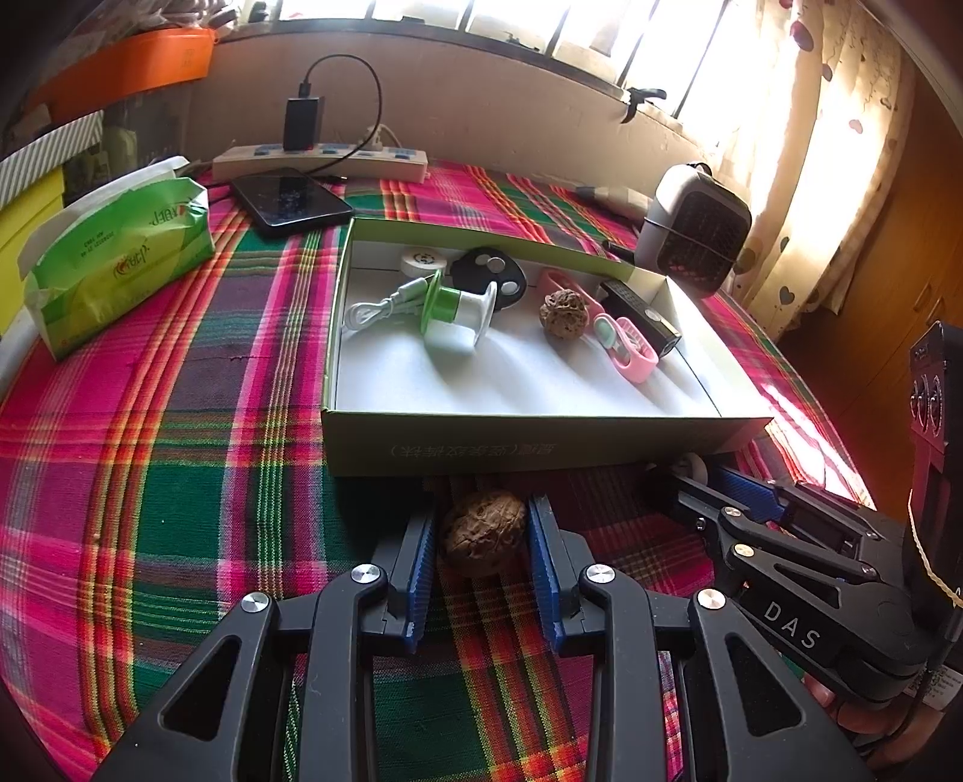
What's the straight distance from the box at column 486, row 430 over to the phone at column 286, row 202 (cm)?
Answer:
26.6 cm.
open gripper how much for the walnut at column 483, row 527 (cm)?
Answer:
2.3 cm.
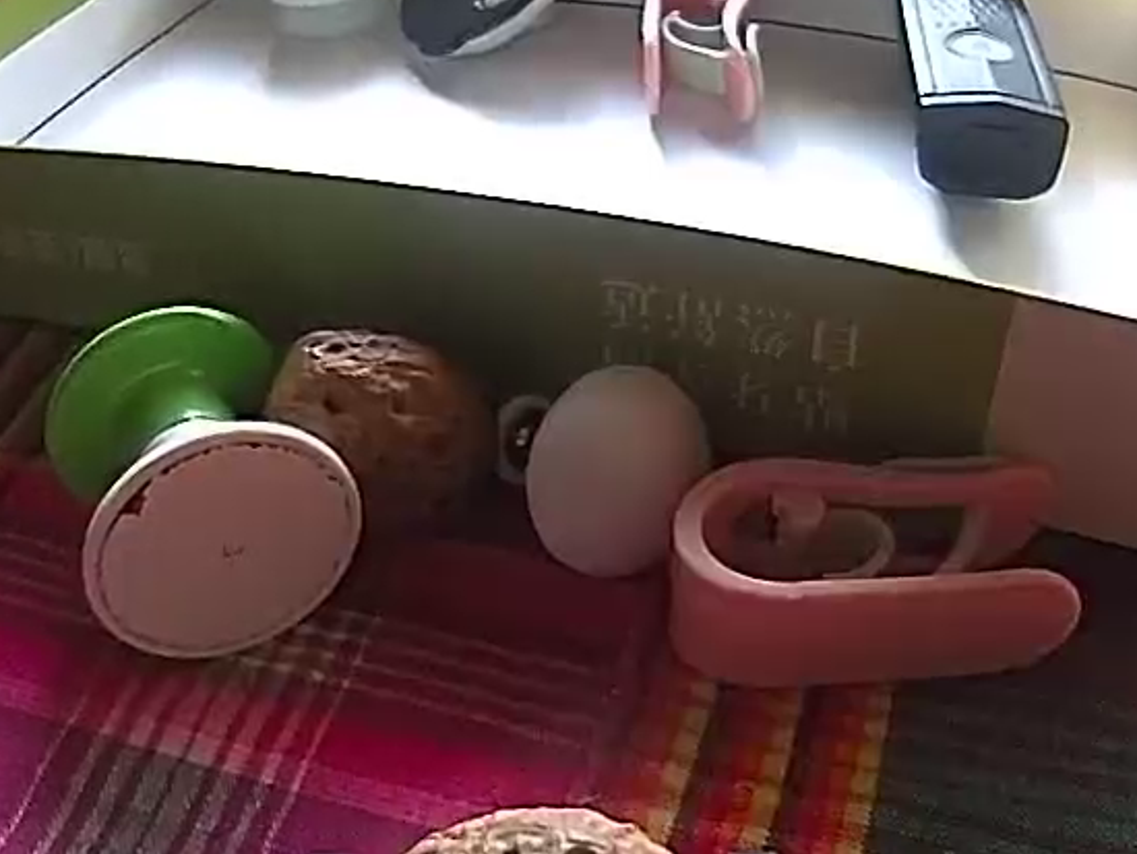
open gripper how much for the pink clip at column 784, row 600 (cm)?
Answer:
2.5 cm.
